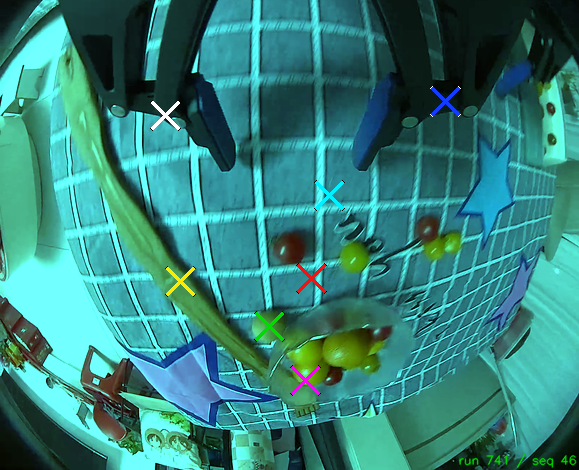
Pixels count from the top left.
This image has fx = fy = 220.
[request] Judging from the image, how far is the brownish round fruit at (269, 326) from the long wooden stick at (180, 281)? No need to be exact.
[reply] It comes to 0.07 m.
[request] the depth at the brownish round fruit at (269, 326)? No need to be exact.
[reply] Somewhere near 0.15 m.
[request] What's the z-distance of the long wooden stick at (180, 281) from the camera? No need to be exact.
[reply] 0.14 m or so.
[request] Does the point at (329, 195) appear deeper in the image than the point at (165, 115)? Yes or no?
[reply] Yes.
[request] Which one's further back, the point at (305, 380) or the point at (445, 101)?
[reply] That's the point at (305, 380).
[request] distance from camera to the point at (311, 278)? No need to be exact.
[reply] Estimated at 0.16 m.
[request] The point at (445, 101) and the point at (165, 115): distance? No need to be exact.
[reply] That's roughly 0.11 m.
